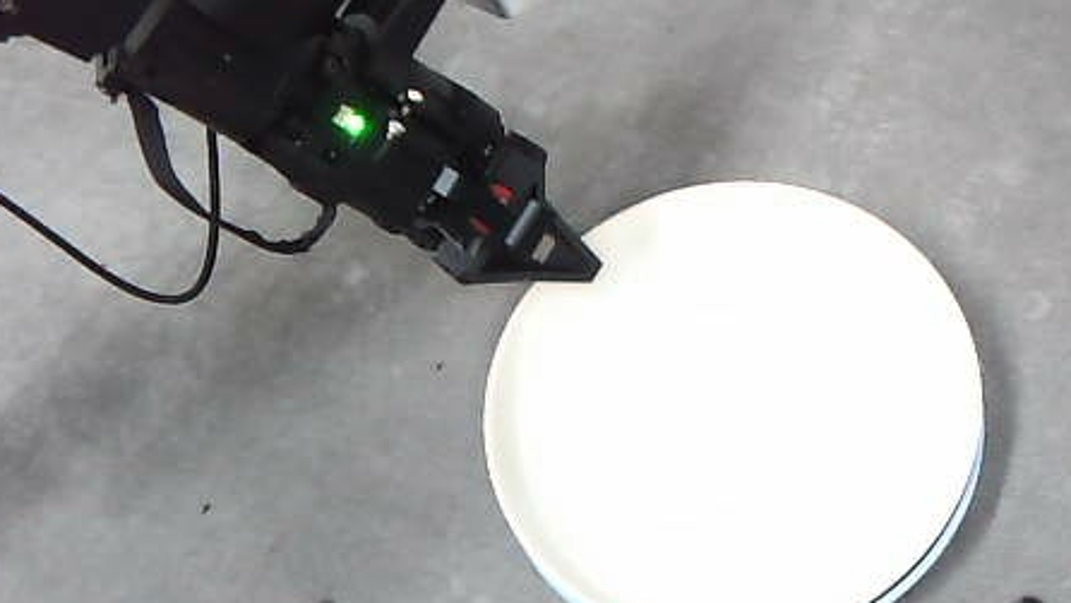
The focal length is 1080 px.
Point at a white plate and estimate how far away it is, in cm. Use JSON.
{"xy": [736, 426], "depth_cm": 45.7}
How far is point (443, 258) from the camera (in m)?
0.45
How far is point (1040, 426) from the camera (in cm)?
44.7
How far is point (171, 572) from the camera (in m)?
0.48
